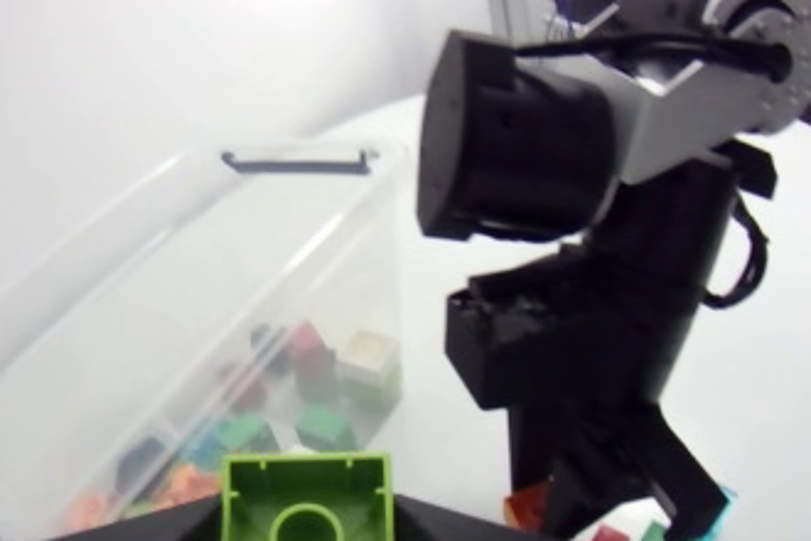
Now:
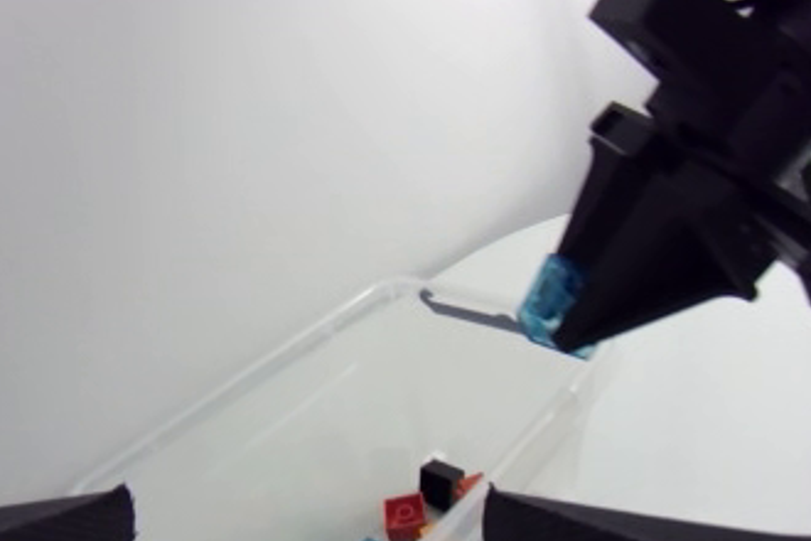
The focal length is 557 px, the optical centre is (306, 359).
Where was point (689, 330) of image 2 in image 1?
hidden
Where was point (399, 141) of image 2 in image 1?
[212, 43]
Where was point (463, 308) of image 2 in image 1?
[264, 162]
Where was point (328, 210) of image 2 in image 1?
[144, 114]
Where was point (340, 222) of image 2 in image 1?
[157, 125]
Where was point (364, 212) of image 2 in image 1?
[182, 114]
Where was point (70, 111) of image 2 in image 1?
out of view
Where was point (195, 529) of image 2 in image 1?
[24, 412]
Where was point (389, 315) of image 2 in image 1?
[194, 180]
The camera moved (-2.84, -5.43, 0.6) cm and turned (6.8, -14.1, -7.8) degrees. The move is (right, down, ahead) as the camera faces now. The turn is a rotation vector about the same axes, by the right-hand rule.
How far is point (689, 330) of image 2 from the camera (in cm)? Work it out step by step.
In image 1: hidden, so can't triangulate
Depth by eye: about 50.8 cm
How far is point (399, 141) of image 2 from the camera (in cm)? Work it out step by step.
In image 1: (212, 43)
Lens distortion: too large to triangulate
Depth by eye: about 70.9 cm
